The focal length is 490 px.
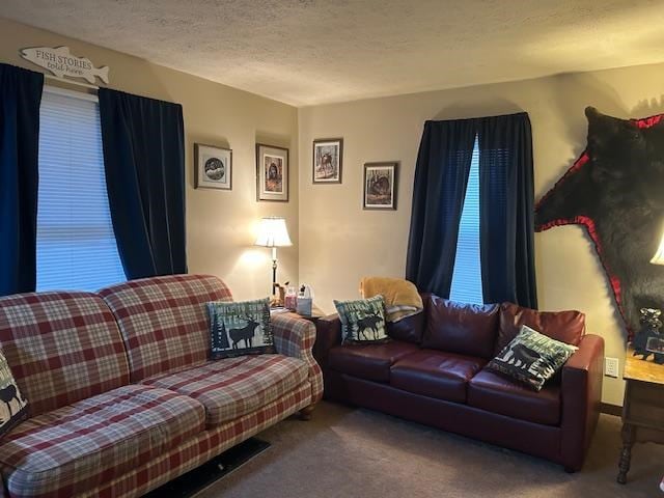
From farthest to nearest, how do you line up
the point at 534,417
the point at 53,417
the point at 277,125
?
the point at 277,125 → the point at 534,417 → the point at 53,417

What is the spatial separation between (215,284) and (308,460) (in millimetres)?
1372

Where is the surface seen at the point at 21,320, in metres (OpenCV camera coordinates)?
(-1.57, 0.36, 2.47)

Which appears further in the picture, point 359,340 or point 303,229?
point 303,229

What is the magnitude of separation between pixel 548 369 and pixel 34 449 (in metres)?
2.58

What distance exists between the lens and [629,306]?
3316 mm

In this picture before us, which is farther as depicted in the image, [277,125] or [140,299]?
[277,125]

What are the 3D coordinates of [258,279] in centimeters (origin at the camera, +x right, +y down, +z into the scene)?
(-65, 27, 438)

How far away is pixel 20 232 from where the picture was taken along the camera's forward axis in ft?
8.82

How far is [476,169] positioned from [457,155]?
0.63 feet

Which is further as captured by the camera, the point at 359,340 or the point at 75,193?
the point at 359,340

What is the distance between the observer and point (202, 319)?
325 cm

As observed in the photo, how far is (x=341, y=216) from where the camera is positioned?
4.57 metres

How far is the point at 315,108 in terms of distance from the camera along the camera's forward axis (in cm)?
463

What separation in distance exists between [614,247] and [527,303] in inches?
27.1

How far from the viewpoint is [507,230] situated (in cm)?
357

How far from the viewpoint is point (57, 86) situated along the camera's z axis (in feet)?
9.48

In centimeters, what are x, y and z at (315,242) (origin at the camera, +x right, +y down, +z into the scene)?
(-16, -7, 475)

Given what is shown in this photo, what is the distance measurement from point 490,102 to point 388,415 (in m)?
2.46

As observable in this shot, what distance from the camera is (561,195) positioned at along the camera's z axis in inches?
138

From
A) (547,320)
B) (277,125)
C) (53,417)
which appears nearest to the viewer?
(53,417)

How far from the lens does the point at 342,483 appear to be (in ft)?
8.42

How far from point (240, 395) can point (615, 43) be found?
2.91 meters
